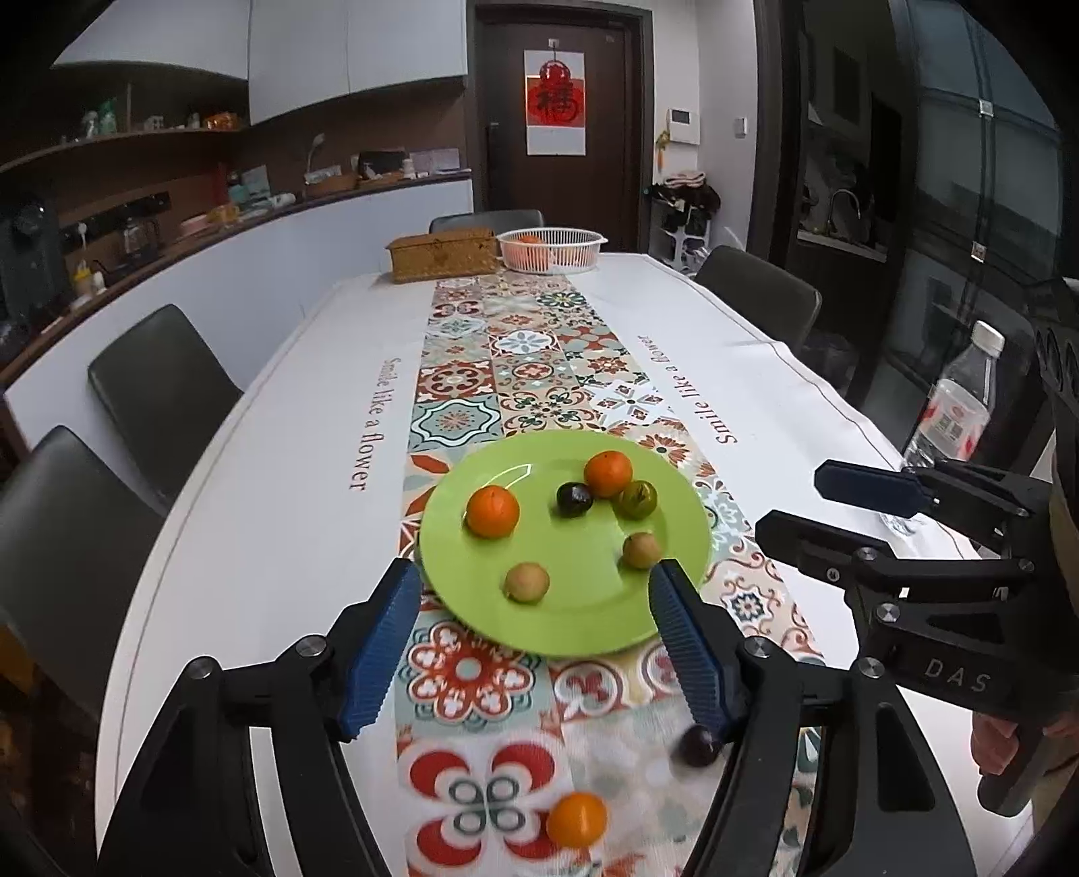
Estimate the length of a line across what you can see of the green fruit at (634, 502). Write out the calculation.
Real size ≈ 3.3 cm
Opposite edges: (622, 515), (652, 485)
Size in the image = √((652 − 622)² + (515 − 485)²) = 42 px
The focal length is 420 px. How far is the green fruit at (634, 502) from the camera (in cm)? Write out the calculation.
Depth = focal length × real size / size in the image = 420 × 3.3 / 42 = 33.0 cm
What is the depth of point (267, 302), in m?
1.317
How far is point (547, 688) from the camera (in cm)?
22.5
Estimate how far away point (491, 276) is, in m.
0.885
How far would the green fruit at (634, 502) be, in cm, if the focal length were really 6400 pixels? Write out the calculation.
Depth = focal length × real size / size in the image = 6400 × 3.3 / 42 = 502.9 cm
